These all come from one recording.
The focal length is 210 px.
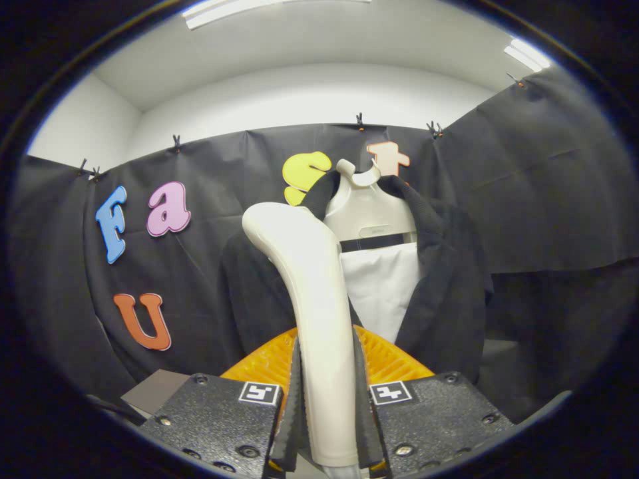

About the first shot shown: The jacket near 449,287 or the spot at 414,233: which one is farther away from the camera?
spot at 414,233
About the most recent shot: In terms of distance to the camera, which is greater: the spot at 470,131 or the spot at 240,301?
spot at 470,131
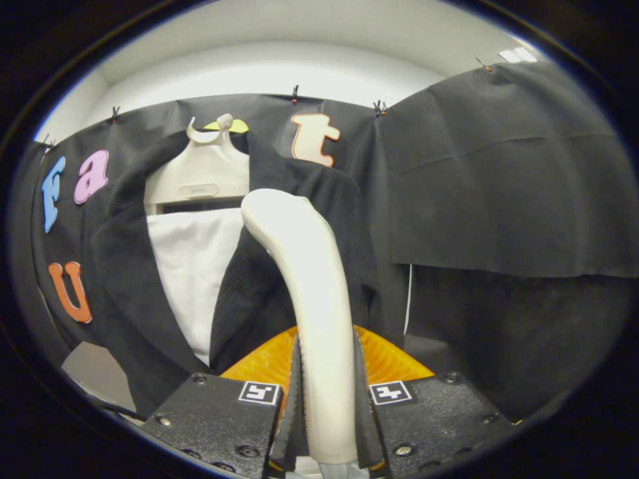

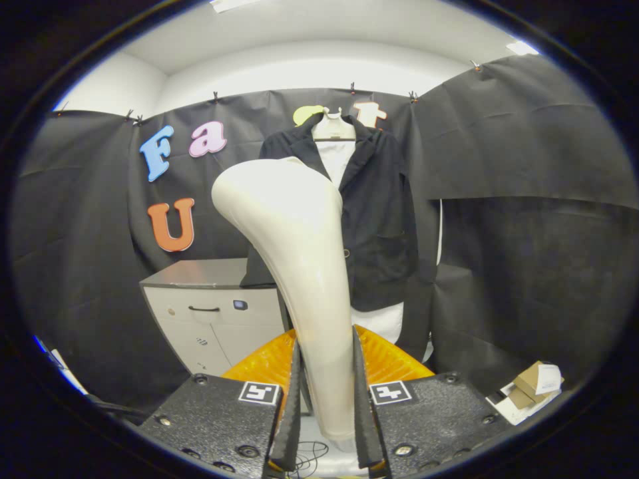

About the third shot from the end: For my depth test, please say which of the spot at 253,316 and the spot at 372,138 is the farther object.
spot at 372,138
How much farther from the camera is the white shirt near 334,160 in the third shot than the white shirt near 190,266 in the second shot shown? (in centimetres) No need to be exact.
39
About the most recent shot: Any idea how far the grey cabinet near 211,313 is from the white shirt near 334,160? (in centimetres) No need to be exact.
66
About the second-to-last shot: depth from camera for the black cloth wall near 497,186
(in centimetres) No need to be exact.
39
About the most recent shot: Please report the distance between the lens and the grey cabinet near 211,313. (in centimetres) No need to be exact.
59
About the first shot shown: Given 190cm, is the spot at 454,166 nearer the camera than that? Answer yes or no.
Yes.
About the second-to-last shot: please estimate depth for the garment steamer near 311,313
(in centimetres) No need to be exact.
11
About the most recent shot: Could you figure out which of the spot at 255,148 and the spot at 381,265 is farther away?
spot at 255,148
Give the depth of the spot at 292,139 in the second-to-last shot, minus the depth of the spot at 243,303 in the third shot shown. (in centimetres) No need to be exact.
18
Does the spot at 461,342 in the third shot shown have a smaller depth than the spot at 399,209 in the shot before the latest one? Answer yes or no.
No.
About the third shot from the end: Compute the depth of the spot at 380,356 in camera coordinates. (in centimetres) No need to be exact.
9
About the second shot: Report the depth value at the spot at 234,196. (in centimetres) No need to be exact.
21
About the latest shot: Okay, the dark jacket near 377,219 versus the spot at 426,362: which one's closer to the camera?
dark jacket near 377,219
